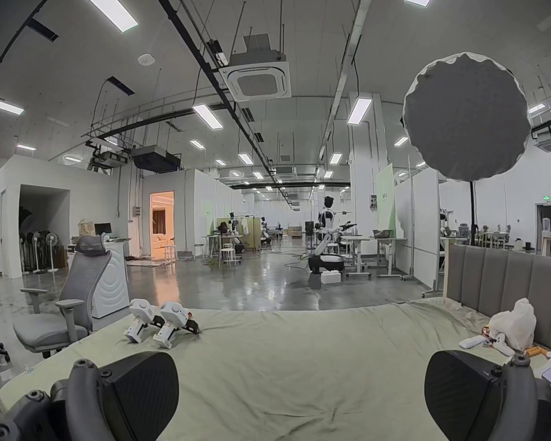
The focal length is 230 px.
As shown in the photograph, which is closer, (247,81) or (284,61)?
(284,61)

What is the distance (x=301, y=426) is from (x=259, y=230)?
6637 millimetres

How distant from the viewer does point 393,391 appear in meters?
0.446

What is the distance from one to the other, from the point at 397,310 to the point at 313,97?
22.128ft

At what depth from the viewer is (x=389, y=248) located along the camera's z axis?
414.0 centimetres

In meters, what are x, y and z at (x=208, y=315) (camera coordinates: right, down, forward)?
(-0.382, 0.518, 1.141)

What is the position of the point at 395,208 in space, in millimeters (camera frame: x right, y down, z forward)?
(2374, -277, 4039)

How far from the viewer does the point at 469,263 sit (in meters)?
0.893

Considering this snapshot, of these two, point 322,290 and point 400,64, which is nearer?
point 322,290

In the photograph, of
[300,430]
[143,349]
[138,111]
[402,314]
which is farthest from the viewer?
[138,111]

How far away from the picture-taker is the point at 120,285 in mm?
2304

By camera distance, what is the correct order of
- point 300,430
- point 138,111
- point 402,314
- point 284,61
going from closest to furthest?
point 300,430 < point 402,314 < point 284,61 < point 138,111

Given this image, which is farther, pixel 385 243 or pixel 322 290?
pixel 385 243

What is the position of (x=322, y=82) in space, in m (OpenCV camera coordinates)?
(1.183, -3.902, 5.495)

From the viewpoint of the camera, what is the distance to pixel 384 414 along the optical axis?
0.366m

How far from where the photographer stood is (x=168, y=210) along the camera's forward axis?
697.6 cm

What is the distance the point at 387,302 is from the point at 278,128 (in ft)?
22.002

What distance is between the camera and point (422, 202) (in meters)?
2.918

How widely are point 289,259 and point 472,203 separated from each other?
4.972m

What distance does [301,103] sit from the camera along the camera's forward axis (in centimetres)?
650.2

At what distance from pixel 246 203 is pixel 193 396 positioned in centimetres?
710.3

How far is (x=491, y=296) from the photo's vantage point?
27.12 inches

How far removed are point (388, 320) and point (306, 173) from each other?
23.056ft
